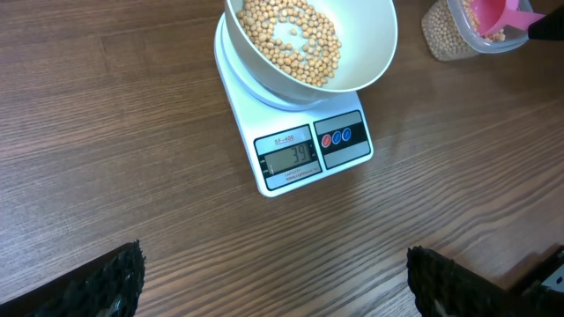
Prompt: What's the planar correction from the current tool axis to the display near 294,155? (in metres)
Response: 0.012 m to the right / 0.057 m down

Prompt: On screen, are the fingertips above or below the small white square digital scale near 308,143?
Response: Below

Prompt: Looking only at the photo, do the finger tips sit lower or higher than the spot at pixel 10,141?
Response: Lower

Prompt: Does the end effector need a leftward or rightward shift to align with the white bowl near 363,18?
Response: Right

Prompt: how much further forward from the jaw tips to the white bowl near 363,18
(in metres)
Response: 0.267 m

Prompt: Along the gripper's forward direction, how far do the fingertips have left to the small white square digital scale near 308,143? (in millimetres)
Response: 215 mm

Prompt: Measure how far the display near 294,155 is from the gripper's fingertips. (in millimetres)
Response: 211 mm

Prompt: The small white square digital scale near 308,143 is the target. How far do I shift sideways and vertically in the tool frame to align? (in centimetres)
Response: 2.8 cm to the right / 4.9 cm down

